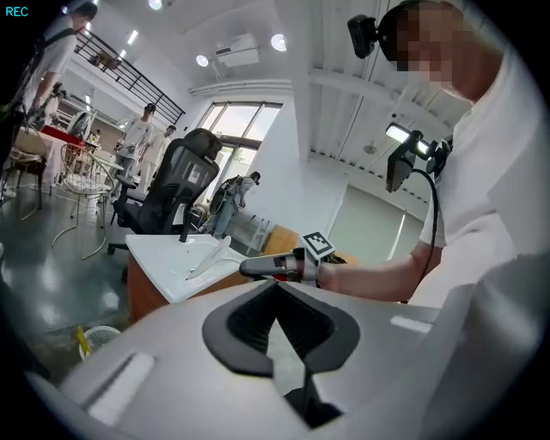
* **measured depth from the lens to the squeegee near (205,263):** 0.25 m
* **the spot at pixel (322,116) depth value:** 1.75 m
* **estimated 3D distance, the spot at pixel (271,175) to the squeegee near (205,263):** 3.17 m
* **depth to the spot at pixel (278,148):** 3.22 m
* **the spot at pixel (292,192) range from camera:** 3.05 m
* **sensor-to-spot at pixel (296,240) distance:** 2.83 m
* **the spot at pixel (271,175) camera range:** 3.19 m
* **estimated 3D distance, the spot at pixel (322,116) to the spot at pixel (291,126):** 1.74 m
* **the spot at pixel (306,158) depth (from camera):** 2.92 m
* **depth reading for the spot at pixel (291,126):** 3.18 m
